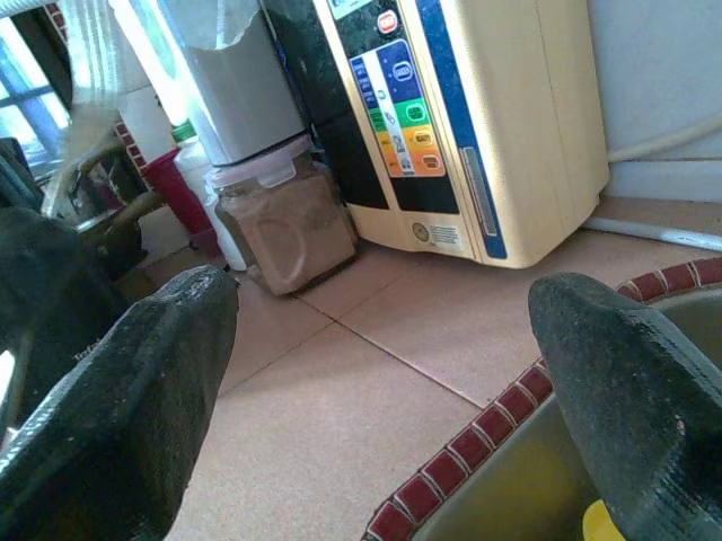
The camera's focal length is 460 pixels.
straight-line distance the surface at (548, 78) to the surface at (616, 114): 114 millimetres
excess range of the surface at (616, 114) relative to the surface at (275, 441): 75 millimetres
3D distance between the surface at (666, 103) and the surface at (463, 405): 281 millimetres
